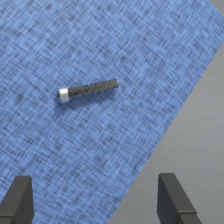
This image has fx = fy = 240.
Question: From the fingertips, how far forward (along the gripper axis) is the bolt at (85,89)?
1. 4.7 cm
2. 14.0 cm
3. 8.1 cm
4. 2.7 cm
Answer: 2

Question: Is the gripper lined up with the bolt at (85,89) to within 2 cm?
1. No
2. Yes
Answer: 1

